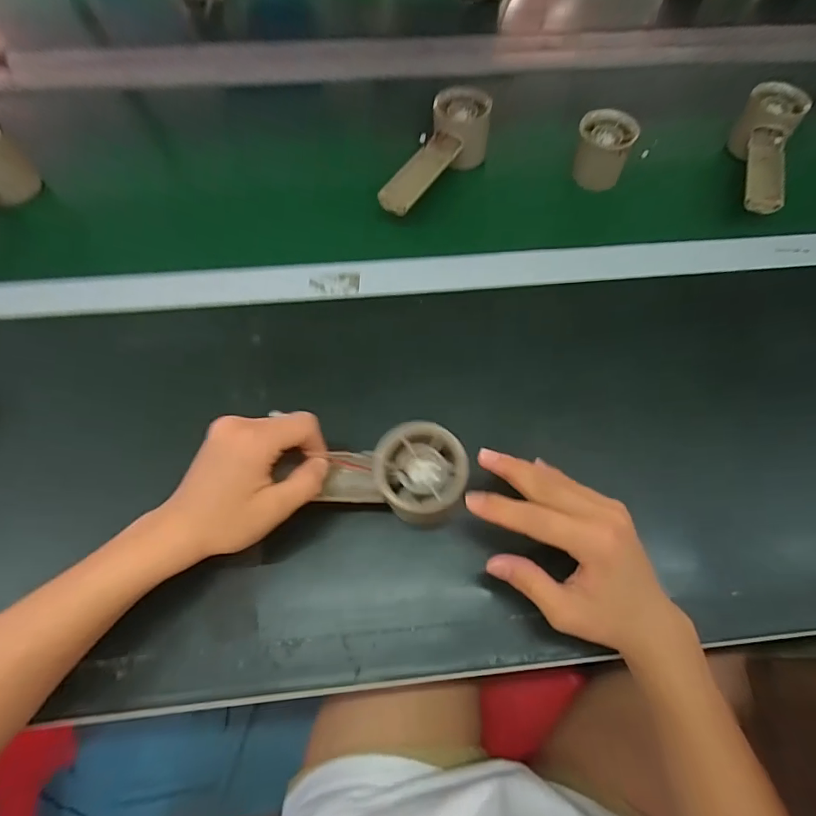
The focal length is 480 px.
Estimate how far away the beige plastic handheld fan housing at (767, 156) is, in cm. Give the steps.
Edges: (784, 82), (747, 211)
Physical size: about 13.7 cm
Size in pixels = sqrt((784 - 747)^2 + (211 - 82)^2) = 134 px
Depth = focal length * physical size / size in pixels = 480 * 13.7 / 134 = 49.1 cm
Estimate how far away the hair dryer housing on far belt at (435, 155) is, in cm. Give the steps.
Edges: (479, 88), (403, 216)
Physical size: about 14.7 cm
Size in pixels = sqrt((479 - 403)^2 + (216 - 88)^2) = 149 px
Depth = focal length * physical size / size in pixels = 480 * 14.7 / 149 = 47.4 cm
